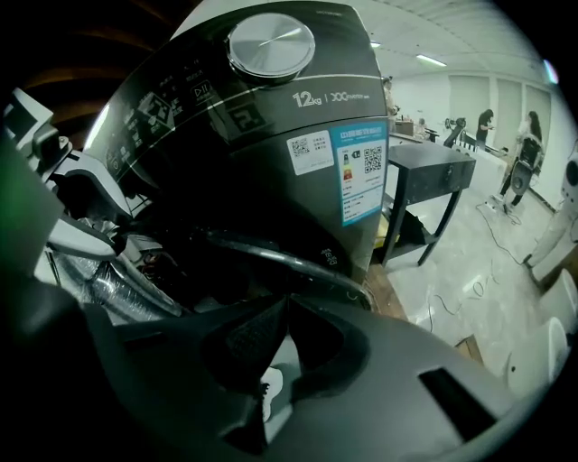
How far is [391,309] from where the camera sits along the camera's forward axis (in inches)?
19.63

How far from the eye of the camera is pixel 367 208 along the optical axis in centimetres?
16.0

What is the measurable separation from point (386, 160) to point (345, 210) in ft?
0.252

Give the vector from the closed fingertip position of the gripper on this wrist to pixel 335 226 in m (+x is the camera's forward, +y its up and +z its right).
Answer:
(0.059, 0.057, 0.066)

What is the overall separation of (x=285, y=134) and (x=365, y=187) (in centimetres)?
10.4

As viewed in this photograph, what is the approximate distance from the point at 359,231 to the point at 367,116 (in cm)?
14.2

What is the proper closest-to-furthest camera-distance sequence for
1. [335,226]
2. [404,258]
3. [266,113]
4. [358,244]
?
[266,113] < [335,226] < [358,244] < [404,258]

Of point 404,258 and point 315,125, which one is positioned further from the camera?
point 404,258

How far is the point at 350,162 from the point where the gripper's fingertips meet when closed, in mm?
140

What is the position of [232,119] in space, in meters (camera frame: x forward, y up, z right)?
(0.089, 0.090, -0.045)

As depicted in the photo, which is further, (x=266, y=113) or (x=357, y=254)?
(x=357, y=254)

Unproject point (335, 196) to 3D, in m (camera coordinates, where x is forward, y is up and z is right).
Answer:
(0.141, 0.036, 0.051)

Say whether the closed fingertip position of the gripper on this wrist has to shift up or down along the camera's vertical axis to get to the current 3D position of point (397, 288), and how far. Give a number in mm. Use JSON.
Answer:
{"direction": "down", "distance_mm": 365}

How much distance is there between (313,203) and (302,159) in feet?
0.155

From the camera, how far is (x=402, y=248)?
0.644 m

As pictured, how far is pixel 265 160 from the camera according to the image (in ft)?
0.366

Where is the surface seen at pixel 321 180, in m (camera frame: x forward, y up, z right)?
(0.128, 0.049, 0.033)

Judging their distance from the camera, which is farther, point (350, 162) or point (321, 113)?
point (350, 162)

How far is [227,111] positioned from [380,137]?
14.8 centimetres

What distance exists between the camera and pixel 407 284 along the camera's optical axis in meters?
0.753

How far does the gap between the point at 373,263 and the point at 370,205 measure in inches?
27.61

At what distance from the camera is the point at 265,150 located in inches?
4.21

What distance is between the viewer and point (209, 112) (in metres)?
0.081

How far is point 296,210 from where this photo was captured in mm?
146

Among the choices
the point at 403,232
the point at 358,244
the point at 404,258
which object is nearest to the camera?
the point at 358,244

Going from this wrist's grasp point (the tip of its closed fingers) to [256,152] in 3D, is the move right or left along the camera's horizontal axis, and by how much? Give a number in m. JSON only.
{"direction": "left", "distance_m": 0.021}

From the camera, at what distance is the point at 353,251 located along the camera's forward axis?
0.206 metres
